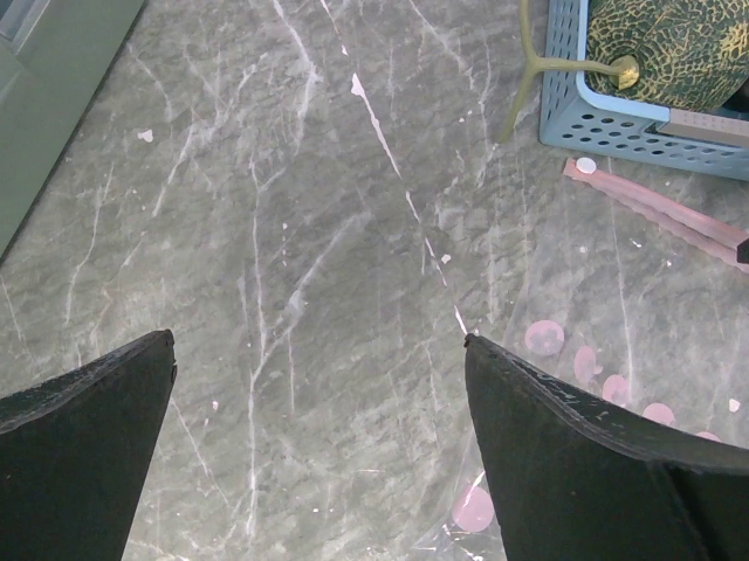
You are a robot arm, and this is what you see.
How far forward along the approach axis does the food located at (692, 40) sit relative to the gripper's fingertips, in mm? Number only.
240
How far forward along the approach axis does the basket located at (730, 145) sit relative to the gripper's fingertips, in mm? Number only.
218
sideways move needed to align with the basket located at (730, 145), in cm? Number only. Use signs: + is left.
-28.0
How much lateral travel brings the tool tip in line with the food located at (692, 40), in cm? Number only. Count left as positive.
-22.7
